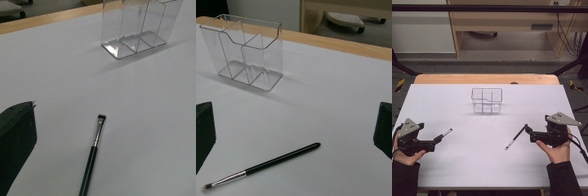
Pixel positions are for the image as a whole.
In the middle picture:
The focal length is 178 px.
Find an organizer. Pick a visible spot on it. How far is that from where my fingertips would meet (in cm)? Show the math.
Where the fingertips would meet: pixel (292, 111), depth ≈ 11.2 cm
Organizer: pixel (246, 50), depth ≈ 27.1 cm
Ahead = object depth − fingertip depth = 27.1 − 11.2 = 15.9 cm
Right of the fingertips ≈ -5.7 cm
Down from the fingertips ≈ -8.1 cm
Straight-line distance = √(ahead² + right² + down²) = √(15.9² + (-5.7)² + (-8.1)²) = 18.7 cm
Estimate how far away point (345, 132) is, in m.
0.249
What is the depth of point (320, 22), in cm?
188.7
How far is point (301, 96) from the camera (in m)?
0.306
